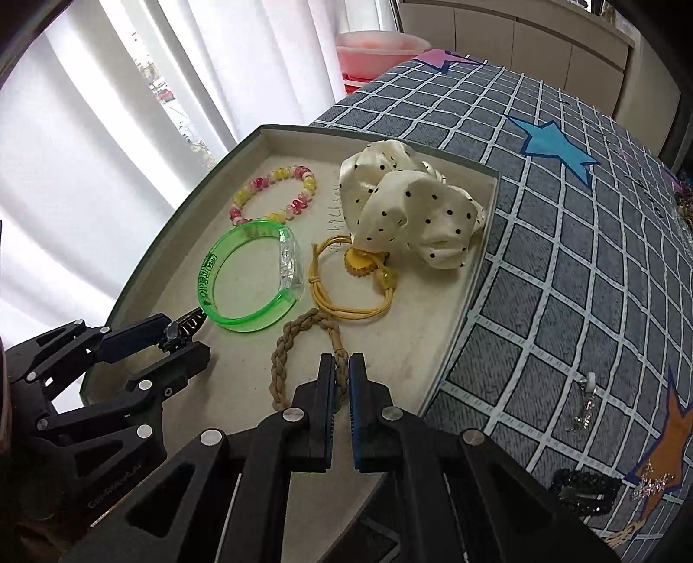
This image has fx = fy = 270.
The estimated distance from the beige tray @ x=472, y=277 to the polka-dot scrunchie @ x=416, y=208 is 0.04 m.
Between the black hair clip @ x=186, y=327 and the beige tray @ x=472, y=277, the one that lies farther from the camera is the black hair clip.
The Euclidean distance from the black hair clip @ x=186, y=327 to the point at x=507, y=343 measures 0.19 m.
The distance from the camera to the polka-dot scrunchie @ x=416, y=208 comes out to 0.11 m.
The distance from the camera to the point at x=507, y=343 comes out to 0.13 m.
